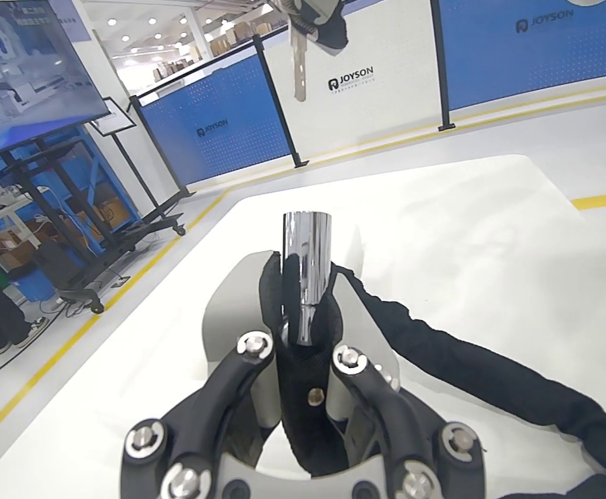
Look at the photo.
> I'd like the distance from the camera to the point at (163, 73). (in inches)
159.2in
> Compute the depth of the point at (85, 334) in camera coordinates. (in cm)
173.1cm
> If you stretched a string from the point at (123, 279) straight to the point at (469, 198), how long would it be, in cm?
244.1cm
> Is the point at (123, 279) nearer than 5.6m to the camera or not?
yes
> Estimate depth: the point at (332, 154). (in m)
3.291m
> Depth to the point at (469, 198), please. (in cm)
45.8cm
